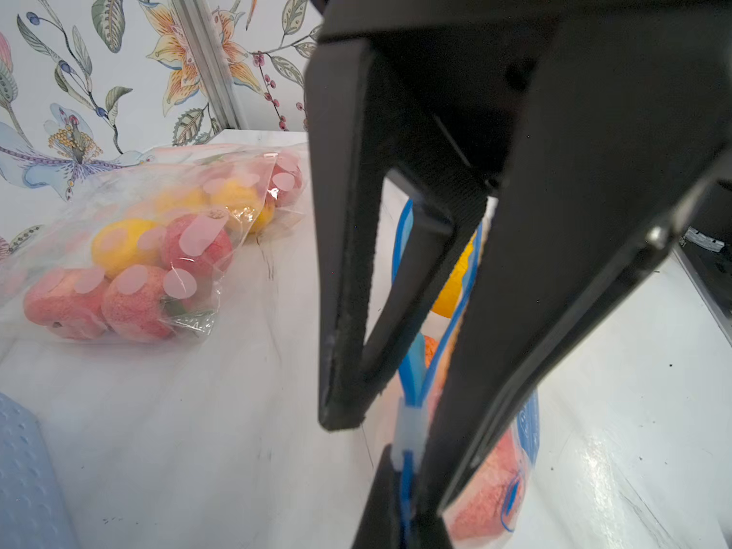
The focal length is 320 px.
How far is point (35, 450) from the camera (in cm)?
22.9
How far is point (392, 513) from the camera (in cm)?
6.8
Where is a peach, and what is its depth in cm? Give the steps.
Location: (63, 300)
Edges: (65, 269), (65, 338)
Size in pixels = 338 − 269 = 69 px
Real size ≈ 5.6 cm
Distance from the camera = focal length × real size / size in pixels = 320 × 5.6 / 69 = 26.0 cm
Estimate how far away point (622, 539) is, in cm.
19.3
